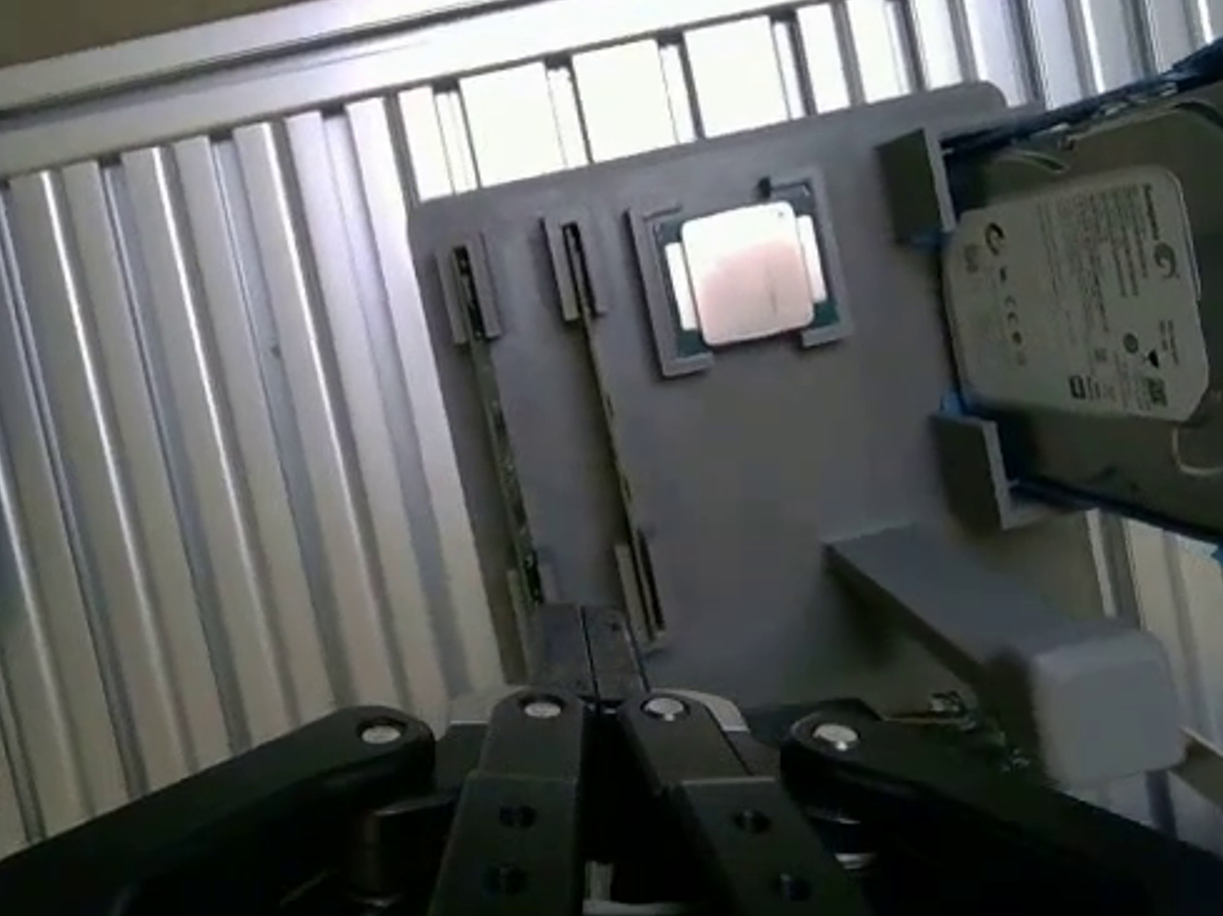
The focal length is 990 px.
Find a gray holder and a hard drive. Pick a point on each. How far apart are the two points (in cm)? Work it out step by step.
Gray holder: at (754, 494), depth ~ 33.8 cm
Hard drive: at (1101, 316), depth ~ 24.7 cm
Difference in the image plane ~ 8.7 cm
Depth difference = 33.8 - 24.7 = 9.1 cm
Total distance = sqrt(difference in the image plane**2 + depth difference**2) = sqrt(8.7**2 + 9.1**2) = 12.6 cm
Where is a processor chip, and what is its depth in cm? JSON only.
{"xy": [749, 276], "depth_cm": 32.2}
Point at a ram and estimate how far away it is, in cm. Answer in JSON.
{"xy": [501, 466], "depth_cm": 33.0}
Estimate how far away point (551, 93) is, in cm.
34.6
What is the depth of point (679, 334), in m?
0.326
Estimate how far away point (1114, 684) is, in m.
0.200
